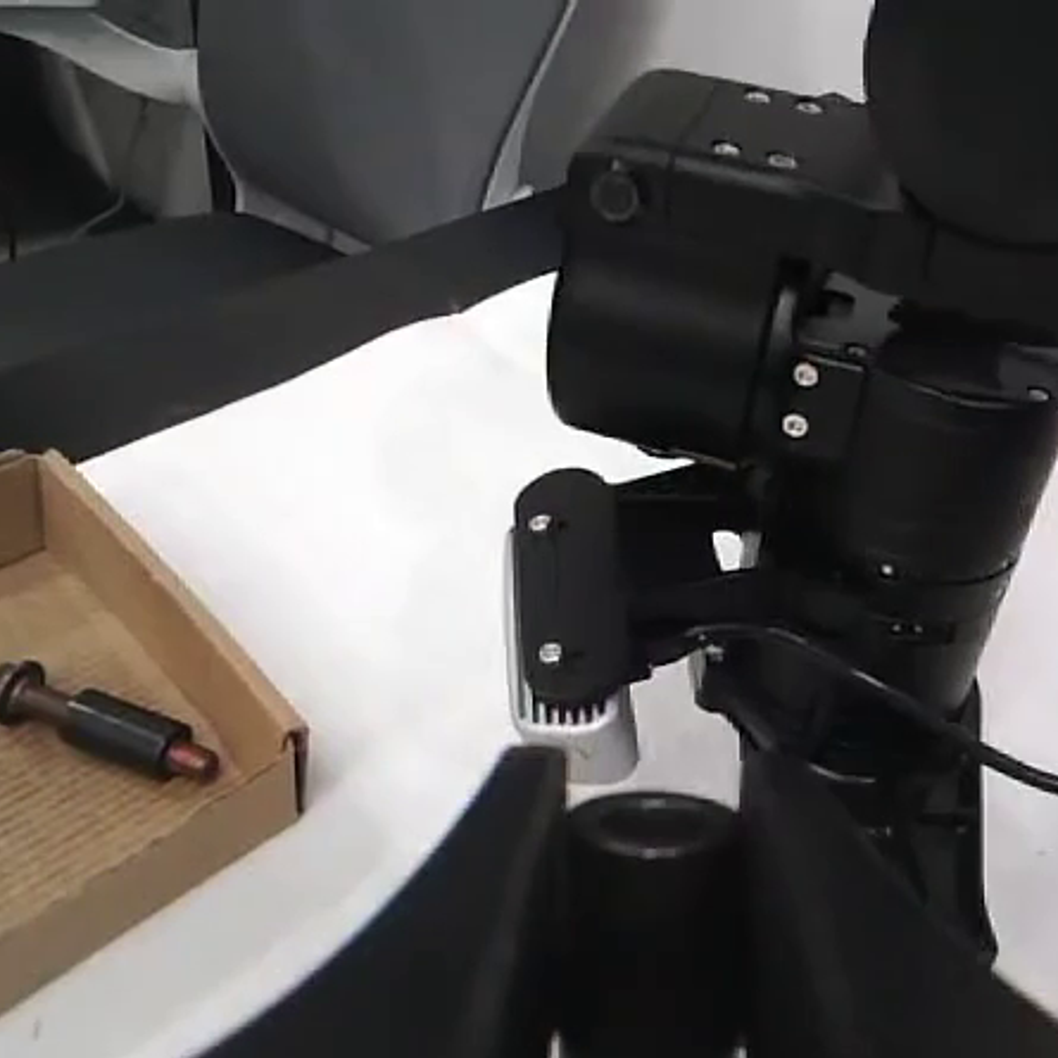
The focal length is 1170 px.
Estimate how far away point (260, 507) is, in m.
0.439
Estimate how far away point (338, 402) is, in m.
0.489
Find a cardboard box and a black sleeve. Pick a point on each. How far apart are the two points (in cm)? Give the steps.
Cardboard box: at (172, 595), depth: about 35.1 cm
Black sleeve: at (643, 975), depth: about 10.2 cm
Offset across the image: about 14.0 cm
Depth offset = 35.1 - 10.2 = 24.9 cm
Distance = sqrt(offset across the image^2 + depth offset^2) = sqrt(14.0^2 + 24.9^2) = 28.6 cm
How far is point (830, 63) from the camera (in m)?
0.805
